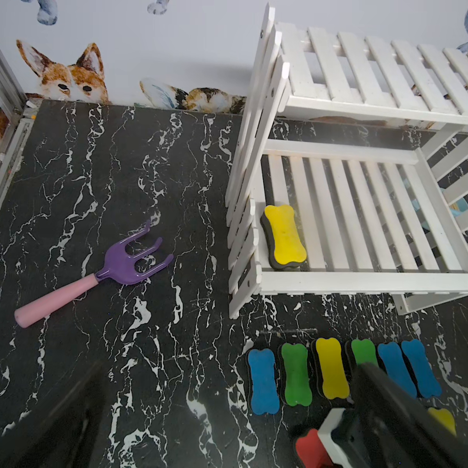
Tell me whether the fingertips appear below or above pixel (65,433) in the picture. above
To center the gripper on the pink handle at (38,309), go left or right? left
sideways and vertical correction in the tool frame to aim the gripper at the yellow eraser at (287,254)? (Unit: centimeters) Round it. 6 centimeters to the right and 6 centimeters down
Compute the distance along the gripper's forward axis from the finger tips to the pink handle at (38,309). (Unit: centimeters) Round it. 20 centimeters
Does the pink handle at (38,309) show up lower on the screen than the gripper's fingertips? no
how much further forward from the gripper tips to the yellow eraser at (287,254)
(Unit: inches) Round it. 7 inches
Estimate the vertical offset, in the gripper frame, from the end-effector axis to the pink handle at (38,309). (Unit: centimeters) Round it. 16 centimeters down
